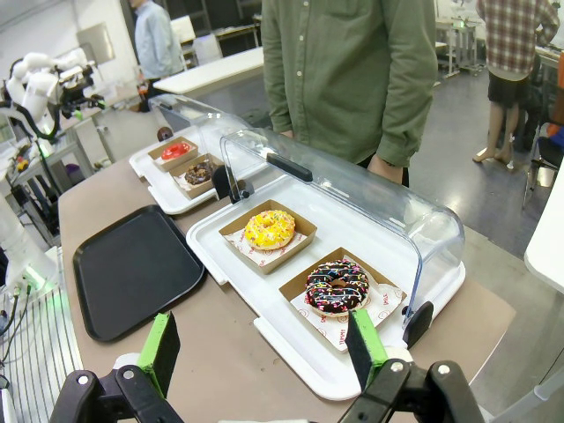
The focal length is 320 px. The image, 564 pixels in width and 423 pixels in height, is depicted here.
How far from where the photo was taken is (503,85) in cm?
152.5

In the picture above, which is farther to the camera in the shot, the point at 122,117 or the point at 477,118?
the point at 122,117

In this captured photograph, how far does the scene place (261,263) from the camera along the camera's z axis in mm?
540

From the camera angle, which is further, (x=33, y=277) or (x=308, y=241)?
(x=33, y=277)

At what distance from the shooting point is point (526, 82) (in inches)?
55.84

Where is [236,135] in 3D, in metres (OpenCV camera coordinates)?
(-0.081, -0.146, 0.549)

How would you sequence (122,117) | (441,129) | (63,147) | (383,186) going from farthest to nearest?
(122,117)
(441,129)
(63,147)
(383,186)

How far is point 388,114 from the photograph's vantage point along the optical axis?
0.599 meters

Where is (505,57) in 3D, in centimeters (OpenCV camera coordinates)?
(131.5, -94.5, 138.2)

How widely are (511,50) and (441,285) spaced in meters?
1.781

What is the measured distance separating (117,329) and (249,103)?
3.551 m

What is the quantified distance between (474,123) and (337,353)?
9.350 feet

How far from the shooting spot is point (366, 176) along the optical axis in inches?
15.87

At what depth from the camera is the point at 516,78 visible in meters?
1.424

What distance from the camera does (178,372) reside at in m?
0.416

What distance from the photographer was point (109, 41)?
155.61 inches

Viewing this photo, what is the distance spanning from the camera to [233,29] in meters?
4.370

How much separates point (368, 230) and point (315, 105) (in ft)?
1.056

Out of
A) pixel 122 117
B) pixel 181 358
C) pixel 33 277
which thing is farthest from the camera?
pixel 122 117

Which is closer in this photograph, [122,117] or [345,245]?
[345,245]

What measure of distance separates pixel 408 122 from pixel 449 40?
4.015 m

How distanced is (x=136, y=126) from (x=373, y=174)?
3.908m

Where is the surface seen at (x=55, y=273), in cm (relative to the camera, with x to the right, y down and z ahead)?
(-70.7, 17.4, 81.2)
